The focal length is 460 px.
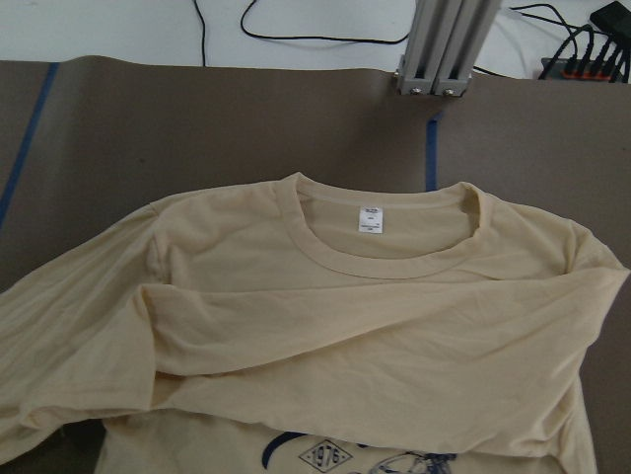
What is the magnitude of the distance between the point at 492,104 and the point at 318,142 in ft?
0.587

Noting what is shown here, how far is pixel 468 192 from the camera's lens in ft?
1.373

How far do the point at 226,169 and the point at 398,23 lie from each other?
36.9 cm

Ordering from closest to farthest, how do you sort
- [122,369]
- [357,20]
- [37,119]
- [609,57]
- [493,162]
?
[122,369], [493,162], [37,119], [609,57], [357,20]

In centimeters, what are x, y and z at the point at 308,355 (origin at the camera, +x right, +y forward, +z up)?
(-0.7, 37.0, -9.7)

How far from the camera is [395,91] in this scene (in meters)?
0.464

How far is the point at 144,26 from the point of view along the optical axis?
641 millimetres

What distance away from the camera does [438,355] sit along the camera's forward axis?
0.368 meters

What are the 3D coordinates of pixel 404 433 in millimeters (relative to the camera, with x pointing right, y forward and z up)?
(67, 347, -150)

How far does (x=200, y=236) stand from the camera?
408mm

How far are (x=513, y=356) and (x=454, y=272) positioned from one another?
82 mm

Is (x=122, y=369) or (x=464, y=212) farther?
(x=464, y=212)

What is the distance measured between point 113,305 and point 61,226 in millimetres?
94

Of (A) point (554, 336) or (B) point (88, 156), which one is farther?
(B) point (88, 156)

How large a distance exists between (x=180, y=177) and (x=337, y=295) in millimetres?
187

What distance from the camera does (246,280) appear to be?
0.394 m

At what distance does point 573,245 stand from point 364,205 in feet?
0.611

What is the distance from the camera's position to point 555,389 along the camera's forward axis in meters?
0.356

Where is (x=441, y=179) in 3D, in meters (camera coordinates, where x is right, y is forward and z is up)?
(0.117, 0.428, 0.053)

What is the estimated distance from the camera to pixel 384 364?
14.43 inches

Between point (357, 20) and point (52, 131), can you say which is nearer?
point (52, 131)

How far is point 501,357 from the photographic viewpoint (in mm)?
367

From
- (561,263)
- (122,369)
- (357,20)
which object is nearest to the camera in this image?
(122,369)
